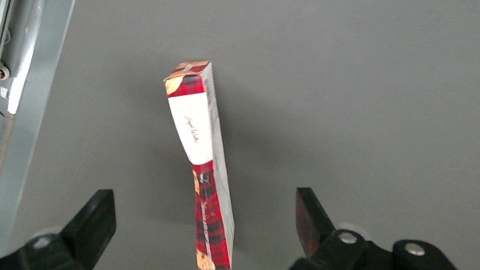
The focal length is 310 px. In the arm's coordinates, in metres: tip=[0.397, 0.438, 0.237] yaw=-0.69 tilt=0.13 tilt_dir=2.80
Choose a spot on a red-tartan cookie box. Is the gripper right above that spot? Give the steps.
Red-tartan cookie box: at (190, 85)
Going straight down, the gripper lands at: (238, 91)
Offset right in the picture ≈ -0.039 m
Offset up in the picture ≈ 0.026 m
Picture right, in the arm's axes = (cos(yaw), sin(yaw)) = (cos(-0.69), sin(-0.69)) = (0.771, -0.637)
Picture up, in the arm's axes = (-sin(yaw), cos(yaw)) = (0.637, 0.771)
Move = offset right × picture right + offset up × picture up = -0.039 × (0.771, -0.637) + 0.026 × (0.637, 0.771) = (-0.014, 0.045) m
Target = tip + move = (0.397, 0.438) + (-0.014, 0.045) = (0.383, 0.483) m
Distance to move = √((-0.014)² + 0.045²) = 0.047 m
Lined up (within 0.02 m)? 0.047 ≥ 0.02, so no
